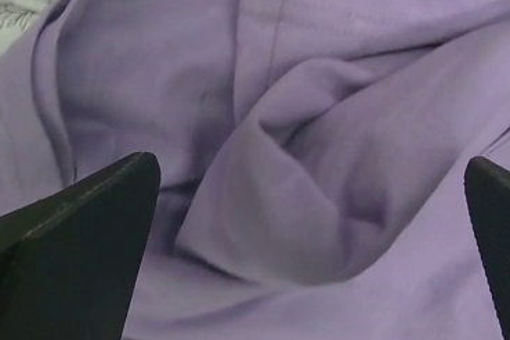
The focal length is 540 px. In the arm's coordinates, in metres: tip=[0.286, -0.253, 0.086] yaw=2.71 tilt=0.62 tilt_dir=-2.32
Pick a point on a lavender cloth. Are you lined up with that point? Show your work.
Lavender cloth: at (313, 73)
Spot straight below the gripper: (282, 120)
Offset right in the image ~ 0.011 m
Offset up in the image ~ 0.016 m
Image right, in the arm's axes = (cos(yaw), sin(yaw)) = (cos(2.71), sin(2.71)) = (-0.908, 0.418)
Image up, in the arm's axes = (-sin(yaw), cos(yaw)) = (-0.418, -0.908)
Move = offset right * image right + offset up * image up = 0.011 * (-0.908, 0.418) + 0.016 * (-0.418, -0.908) = (-0.017, -0.010) m
Goal = tip + move = (0.286, -0.253) + (-0.017, -0.010) = (0.269, -0.263) m
Distance to move = sqrt((-0.017)**2 + (-0.010)**2) = 0.01972 m
Lined up (within 0.02 m)? 0.01972 < 0.02, so yes
